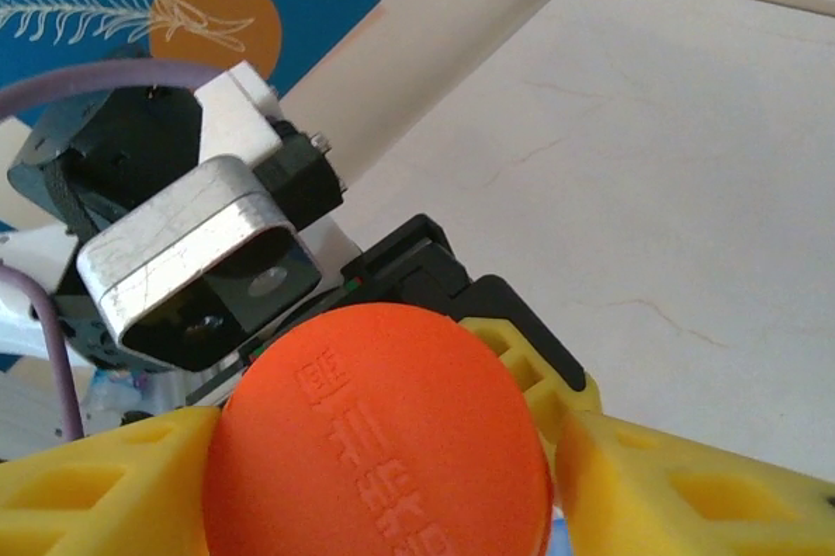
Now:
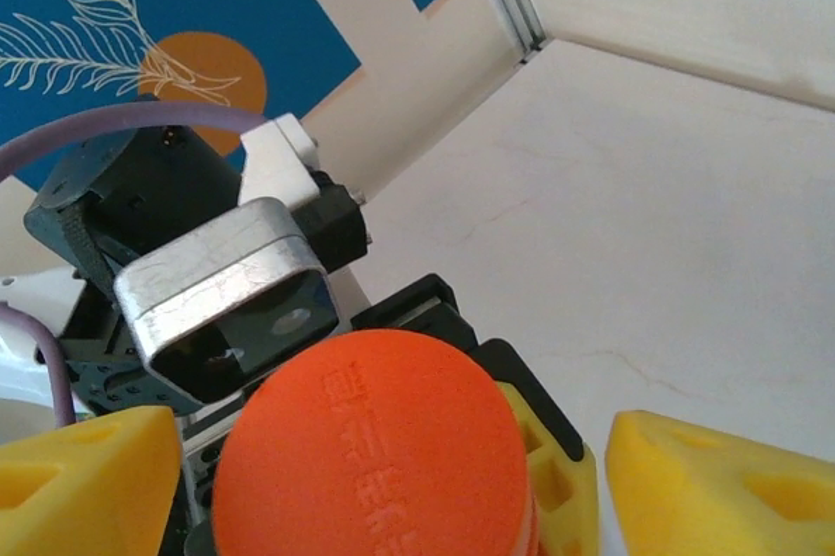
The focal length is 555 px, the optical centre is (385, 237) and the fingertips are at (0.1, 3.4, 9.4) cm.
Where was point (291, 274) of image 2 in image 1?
[254, 234]
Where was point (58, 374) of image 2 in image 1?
[52, 331]
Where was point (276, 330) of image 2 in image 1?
[252, 292]
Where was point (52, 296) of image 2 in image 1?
[46, 253]
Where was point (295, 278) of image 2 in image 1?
[260, 238]
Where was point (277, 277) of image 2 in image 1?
[240, 239]
